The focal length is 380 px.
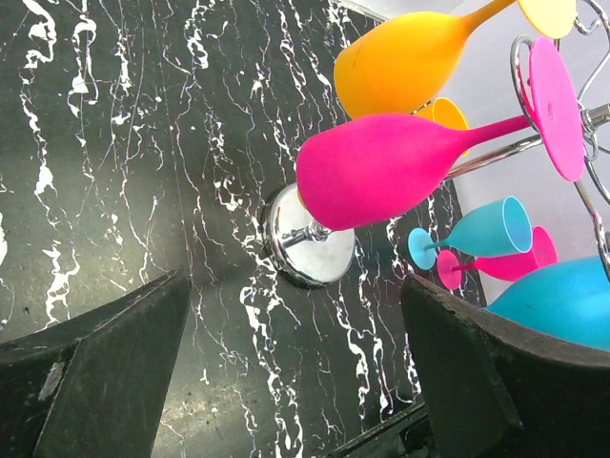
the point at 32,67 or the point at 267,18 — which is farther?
the point at 267,18

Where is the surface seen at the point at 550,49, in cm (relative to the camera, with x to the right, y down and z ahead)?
(12.9, -9.3, 18.9)

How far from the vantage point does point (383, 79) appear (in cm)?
30.5

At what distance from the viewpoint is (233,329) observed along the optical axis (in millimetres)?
412

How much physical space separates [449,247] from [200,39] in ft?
1.79

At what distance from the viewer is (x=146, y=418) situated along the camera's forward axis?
0.351 ft

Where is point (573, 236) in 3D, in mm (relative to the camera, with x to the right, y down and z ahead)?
(487, 8, 653)

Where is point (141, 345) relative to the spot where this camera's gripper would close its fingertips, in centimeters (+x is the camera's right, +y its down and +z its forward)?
(-4.2, 1.3, -4.5)

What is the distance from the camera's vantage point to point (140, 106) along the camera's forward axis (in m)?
0.41

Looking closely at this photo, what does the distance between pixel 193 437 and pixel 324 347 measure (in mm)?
187

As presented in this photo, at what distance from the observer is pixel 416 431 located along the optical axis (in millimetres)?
523

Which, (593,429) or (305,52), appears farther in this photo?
(305,52)

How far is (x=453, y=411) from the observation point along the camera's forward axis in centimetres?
9.7

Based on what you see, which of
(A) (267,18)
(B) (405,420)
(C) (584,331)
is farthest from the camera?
(A) (267,18)

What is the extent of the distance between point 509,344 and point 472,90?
0.85 metres

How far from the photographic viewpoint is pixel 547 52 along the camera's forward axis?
0.611 ft

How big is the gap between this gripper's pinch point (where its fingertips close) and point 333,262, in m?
0.35

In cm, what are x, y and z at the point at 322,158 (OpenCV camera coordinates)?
(1.8, -5.2, 27.0)

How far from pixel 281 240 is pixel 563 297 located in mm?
286

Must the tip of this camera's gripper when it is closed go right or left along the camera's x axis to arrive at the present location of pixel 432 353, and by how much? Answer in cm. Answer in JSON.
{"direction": "right", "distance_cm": 4.2}

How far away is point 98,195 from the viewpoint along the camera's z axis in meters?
0.36

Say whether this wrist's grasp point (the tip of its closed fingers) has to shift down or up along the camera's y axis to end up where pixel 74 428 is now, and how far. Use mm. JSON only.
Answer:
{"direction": "down", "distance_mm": 21}

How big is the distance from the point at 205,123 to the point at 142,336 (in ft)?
1.29

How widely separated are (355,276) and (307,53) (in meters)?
0.36

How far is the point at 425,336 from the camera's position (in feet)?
0.39

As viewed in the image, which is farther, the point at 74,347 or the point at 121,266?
the point at 121,266

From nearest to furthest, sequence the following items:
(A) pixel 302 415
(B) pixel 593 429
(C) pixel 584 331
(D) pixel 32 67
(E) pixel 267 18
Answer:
(B) pixel 593 429 < (C) pixel 584 331 < (D) pixel 32 67 < (A) pixel 302 415 < (E) pixel 267 18
